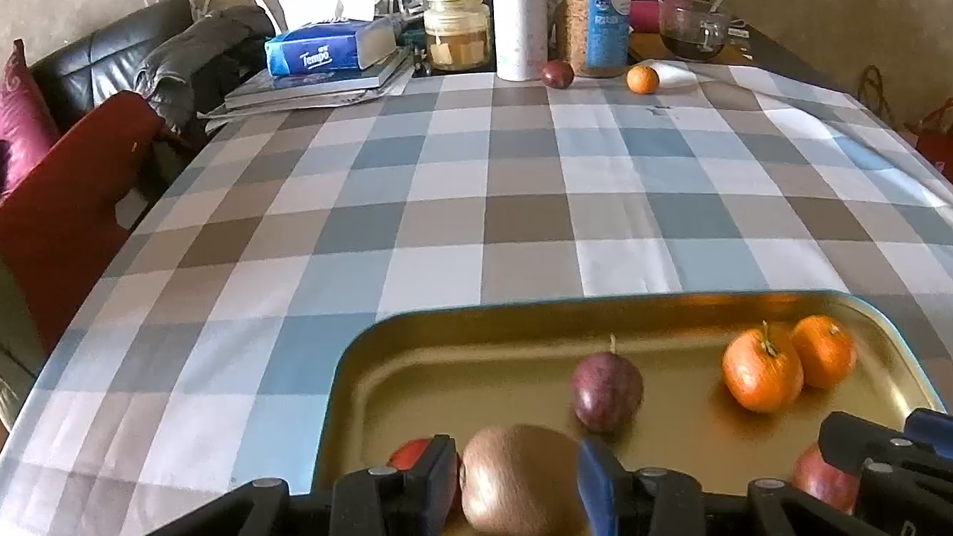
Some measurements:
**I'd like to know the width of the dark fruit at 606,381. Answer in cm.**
Something like 3.6 cm.

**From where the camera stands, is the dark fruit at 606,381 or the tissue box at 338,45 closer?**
It looks like the dark fruit is nearer.

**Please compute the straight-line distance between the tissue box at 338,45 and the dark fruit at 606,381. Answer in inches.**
That's roughly 23.1 in.

